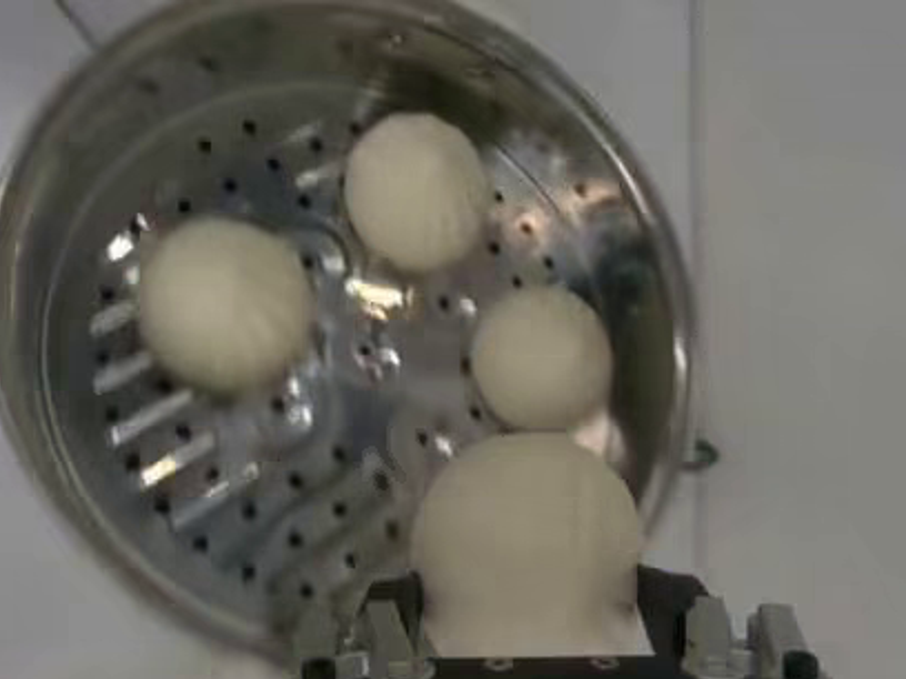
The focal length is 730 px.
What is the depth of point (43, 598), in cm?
42.3
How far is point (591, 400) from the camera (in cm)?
36.6
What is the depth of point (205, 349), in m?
0.311
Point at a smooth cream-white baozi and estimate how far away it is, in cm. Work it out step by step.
Location: (225, 296)
Edges: (141, 278), (307, 334)
Apparent size = √((307 − 141)² + (334 − 278)²) = 175 px
Real size ≈ 7.2 cm
Depth = focal length × real size ÷ apparent size = 730 × 7.2 ÷ 175 = 30.0 cm
